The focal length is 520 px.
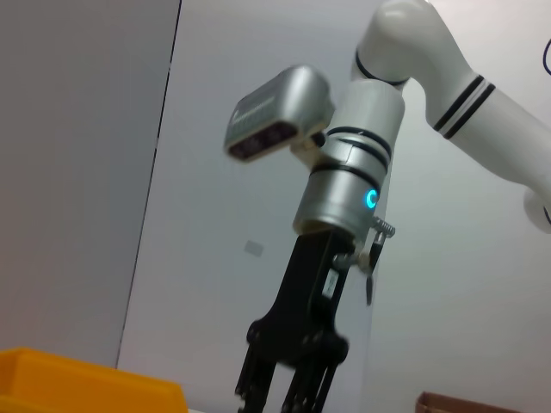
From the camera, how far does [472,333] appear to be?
8.100ft

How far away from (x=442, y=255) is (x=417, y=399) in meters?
0.691

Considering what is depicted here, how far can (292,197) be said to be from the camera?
0.871 m

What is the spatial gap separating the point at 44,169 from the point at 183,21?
44.3cm

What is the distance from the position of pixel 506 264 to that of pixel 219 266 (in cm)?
195.9

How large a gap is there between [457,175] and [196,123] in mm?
1865

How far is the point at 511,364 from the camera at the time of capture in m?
2.442

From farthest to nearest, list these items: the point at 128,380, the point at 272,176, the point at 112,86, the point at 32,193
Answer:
the point at 272,176, the point at 112,86, the point at 32,193, the point at 128,380

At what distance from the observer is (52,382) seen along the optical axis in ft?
1.758

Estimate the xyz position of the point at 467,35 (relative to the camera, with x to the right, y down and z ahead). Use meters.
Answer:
(0.913, -0.804, 2.452)

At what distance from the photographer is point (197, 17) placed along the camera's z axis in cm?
95.3

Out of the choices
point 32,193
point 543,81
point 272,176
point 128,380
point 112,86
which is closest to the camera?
point 128,380

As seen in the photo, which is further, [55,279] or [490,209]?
[490,209]

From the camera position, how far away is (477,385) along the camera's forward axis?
2468 mm

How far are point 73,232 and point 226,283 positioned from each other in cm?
26.3

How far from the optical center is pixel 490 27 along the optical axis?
243.2cm

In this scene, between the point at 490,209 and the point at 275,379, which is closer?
the point at 275,379

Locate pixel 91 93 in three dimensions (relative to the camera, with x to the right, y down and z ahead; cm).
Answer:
(-24.6, -16.0, 73.2)

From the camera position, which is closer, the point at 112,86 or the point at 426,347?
the point at 112,86

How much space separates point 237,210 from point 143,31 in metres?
0.326

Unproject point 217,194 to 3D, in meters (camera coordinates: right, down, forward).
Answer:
(-0.090, -0.026, 0.897)

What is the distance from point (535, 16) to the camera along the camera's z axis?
2.386 meters

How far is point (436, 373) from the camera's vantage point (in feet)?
8.192
